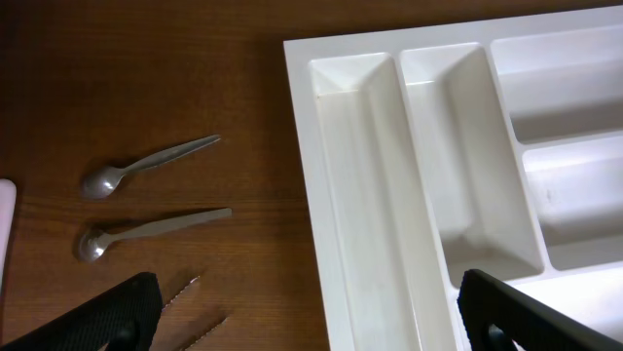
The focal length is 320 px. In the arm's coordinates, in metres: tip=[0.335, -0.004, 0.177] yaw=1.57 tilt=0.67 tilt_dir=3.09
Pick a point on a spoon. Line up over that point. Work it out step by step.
Spoon: pixel (100, 183)
Where the gripper would land: (302, 260)
Error right in the image ≈ -0.177 m
Error up in the image ≈ 0.063 m
Image right, in the arm's axes = (cos(yaw), sin(yaw)) = (cos(1.57), sin(1.57)) = (0.001, 1.000)
Image up, in the arm's axes = (-sin(yaw), cos(yaw)) = (-1.000, 0.001)
Move = error right × image right + error up × image up = -0.177 × (0.001, 1.000) + 0.063 × (-1.000, 0.001) = (-0.063, -0.177) m
Target = tip + move = (0.335, -0.004) + (-0.063, -0.177) = (0.272, -0.181) m
Length of the move = √((-0.063)² + (-0.177)²) = 0.188 m
Already lined up (within 0.02 m)? 0.188 ≥ 0.02, so no
